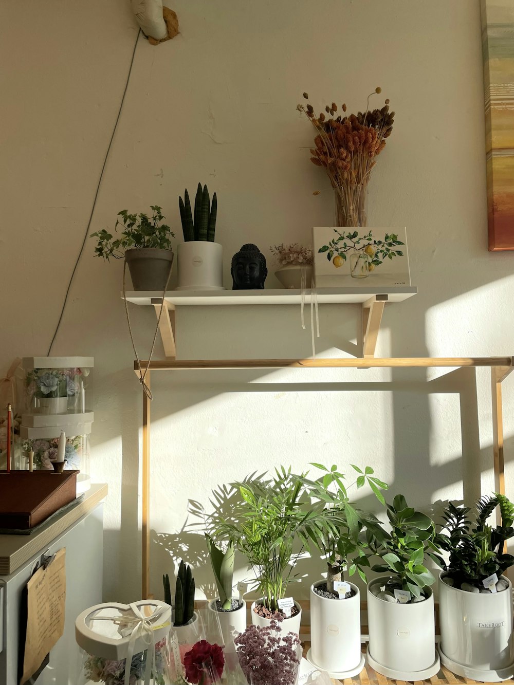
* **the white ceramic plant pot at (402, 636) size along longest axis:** 0.27 m.
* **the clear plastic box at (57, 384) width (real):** 0.18 m.
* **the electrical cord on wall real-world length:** 0.97 m.
